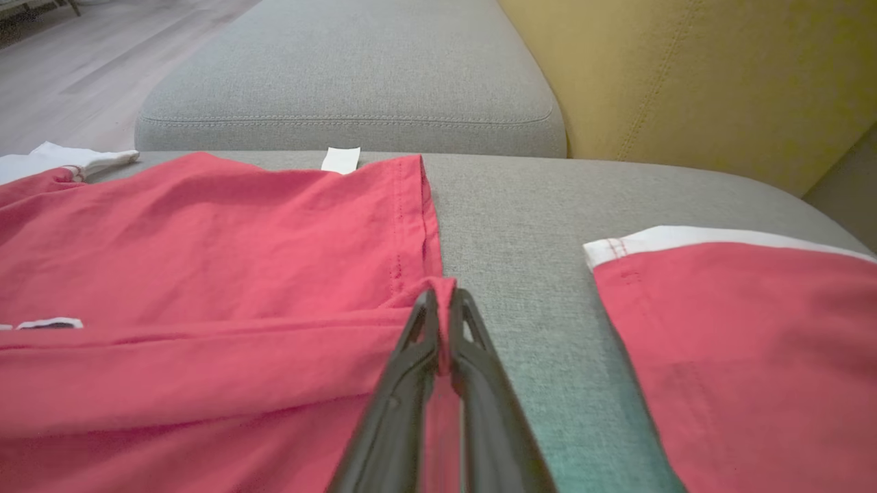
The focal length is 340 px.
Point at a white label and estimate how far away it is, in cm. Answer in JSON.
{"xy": [342, 159], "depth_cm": 25.6}
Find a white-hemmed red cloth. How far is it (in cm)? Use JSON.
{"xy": [740, 342], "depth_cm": 11.2}
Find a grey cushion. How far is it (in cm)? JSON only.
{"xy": [534, 220], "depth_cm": 20.8}
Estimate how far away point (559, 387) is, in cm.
13.5
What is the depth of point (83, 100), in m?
1.144
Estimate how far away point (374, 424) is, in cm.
6.2
